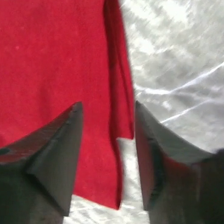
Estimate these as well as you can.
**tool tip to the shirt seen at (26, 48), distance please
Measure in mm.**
108 mm from the fingertips.

